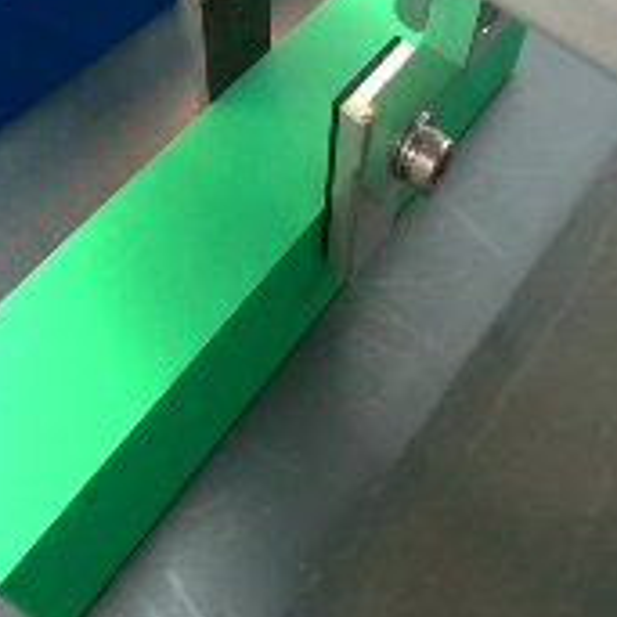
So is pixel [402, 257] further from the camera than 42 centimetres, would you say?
no
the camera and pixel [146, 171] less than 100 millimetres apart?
no
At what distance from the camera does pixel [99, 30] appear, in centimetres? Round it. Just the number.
19
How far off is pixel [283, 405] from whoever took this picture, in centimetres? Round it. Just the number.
15
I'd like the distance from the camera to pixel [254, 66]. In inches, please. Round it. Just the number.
6
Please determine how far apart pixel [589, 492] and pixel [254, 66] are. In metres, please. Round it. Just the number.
0.11
